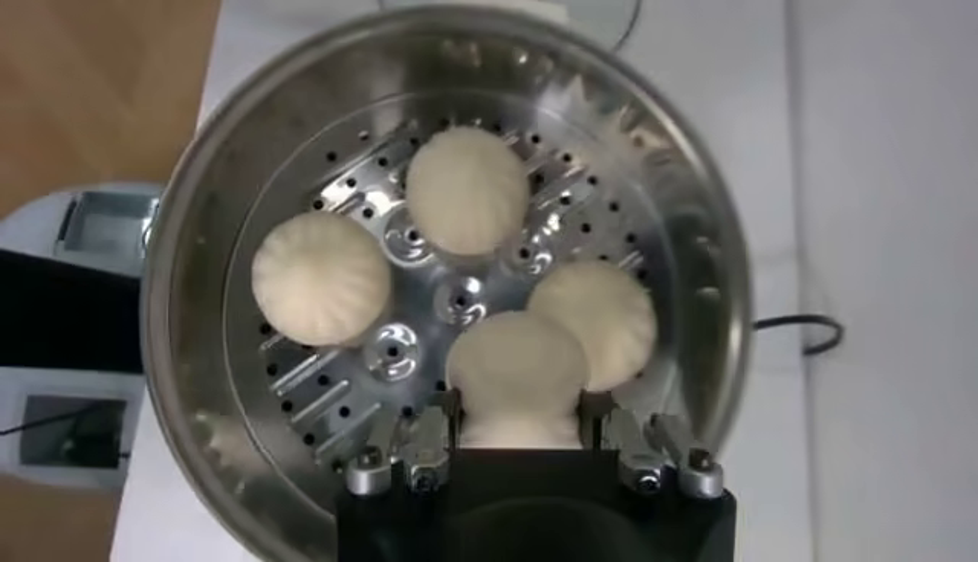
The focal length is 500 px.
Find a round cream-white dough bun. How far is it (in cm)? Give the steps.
Position in the image: (321, 268)
Edges: (252, 278), (390, 278)
Size in the image = 390 - 252 = 138 px
Real size ≈ 7.3 cm
Distance from the camera = focal length · real size / size in the image = 500 · 7.3 / 138 = 26.4 cm
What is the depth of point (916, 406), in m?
0.356
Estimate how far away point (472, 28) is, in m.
0.274
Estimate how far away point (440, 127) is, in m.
0.334
